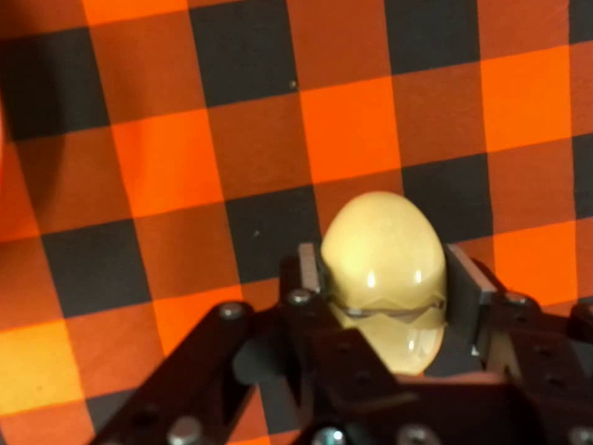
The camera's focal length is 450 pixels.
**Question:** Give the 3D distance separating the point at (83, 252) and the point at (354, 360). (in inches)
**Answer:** 6.2

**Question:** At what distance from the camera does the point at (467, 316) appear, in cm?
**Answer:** 13.9

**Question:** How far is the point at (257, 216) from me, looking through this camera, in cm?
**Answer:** 21.1

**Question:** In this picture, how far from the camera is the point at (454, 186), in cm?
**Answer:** 21.6

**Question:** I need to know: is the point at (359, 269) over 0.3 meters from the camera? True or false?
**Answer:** False.

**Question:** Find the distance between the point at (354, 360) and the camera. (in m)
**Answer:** 0.095

